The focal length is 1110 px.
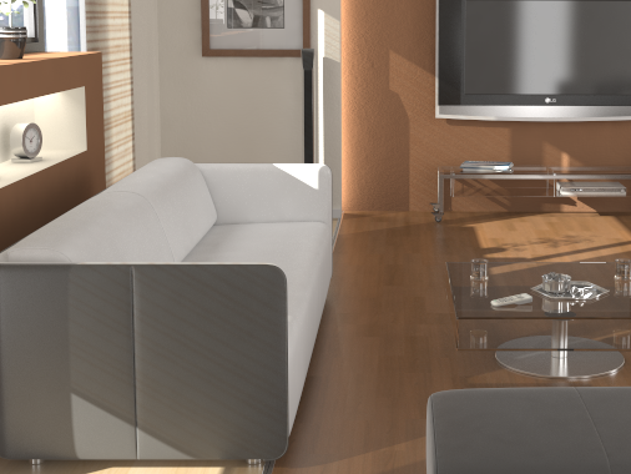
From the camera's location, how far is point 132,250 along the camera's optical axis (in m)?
4.00

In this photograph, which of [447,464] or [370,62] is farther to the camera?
[370,62]

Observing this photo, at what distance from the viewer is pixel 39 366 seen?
11.3 feet

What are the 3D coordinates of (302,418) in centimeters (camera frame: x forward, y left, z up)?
(394, 4, -63)

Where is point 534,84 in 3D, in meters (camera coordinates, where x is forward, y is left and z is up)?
(7.54, -1.52, 1.06)

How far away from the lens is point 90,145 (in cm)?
559

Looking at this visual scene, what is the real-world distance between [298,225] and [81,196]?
105 cm

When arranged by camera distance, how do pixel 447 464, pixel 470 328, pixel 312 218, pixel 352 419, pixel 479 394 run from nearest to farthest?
1. pixel 447 464
2. pixel 479 394
3. pixel 352 419
4. pixel 470 328
5. pixel 312 218

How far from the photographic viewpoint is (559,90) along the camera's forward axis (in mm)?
7535

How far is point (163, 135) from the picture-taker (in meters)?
7.65

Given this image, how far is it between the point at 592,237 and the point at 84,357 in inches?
167

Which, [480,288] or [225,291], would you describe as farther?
[480,288]

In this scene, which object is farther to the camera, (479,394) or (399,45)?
(399,45)

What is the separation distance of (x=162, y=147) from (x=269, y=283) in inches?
176

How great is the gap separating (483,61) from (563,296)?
139 inches

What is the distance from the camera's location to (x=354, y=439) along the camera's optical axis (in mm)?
3739

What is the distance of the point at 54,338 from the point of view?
3433 millimetres

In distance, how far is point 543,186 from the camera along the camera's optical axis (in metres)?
7.77

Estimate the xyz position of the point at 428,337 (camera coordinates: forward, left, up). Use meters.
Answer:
(4.85, -0.49, -0.44)

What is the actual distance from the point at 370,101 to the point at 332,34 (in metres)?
0.59

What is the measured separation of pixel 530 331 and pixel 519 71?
3.62 meters

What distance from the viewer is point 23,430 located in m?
3.50

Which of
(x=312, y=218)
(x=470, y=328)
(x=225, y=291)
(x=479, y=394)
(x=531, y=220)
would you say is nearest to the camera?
(x=479, y=394)
